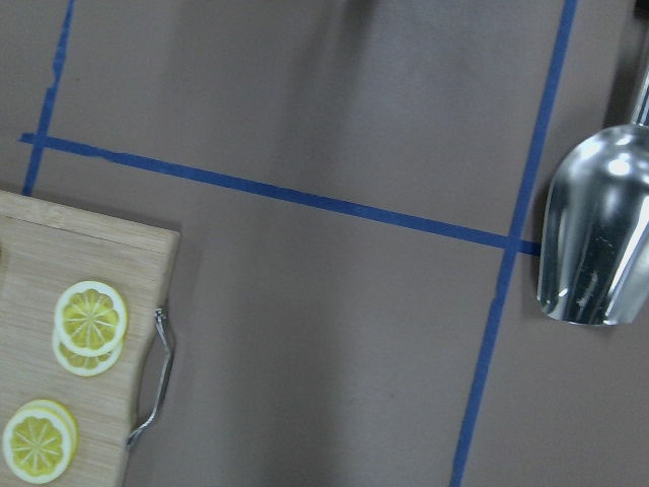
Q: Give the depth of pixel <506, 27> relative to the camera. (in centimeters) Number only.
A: 37.1
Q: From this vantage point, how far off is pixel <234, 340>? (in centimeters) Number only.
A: 38.5
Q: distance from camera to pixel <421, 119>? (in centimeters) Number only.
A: 37.5
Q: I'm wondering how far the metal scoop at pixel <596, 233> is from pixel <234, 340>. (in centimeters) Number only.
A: 28.7
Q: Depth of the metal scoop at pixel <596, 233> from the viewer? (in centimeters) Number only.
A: 33.6
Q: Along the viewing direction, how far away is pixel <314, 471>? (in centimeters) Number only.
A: 37.8
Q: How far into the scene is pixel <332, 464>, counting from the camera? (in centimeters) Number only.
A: 37.7
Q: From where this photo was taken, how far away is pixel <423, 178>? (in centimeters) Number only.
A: 37.4
